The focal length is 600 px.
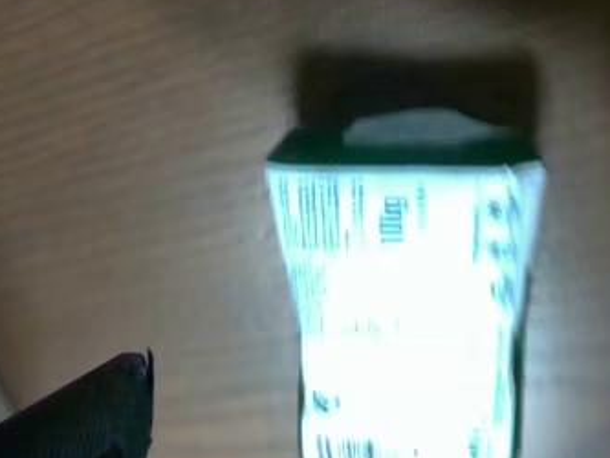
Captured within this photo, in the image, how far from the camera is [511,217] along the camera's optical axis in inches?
4.31

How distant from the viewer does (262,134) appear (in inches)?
5.67

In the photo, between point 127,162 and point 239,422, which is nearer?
point 127,162

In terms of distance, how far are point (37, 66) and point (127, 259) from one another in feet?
0.175

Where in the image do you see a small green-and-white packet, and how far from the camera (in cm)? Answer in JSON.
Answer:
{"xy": [403, 312], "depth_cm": 12.3}

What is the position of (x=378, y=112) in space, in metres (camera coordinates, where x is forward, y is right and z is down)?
(0.135, 0.017, -0.027)

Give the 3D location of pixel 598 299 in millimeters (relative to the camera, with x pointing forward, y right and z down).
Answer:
(143, 74, 18)

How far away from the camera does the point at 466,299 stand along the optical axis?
0.119 m

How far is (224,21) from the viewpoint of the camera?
0.439 ft

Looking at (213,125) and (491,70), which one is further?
(213,125)

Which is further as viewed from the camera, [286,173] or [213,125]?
[213,125]

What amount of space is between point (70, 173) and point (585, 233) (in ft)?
0.427

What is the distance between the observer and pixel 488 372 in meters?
0.126

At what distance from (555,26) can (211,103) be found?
0.080m

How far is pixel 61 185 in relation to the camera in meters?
0.164

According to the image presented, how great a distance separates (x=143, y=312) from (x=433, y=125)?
0.324 feet

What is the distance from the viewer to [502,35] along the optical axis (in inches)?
4.76

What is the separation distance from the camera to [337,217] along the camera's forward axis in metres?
0.117
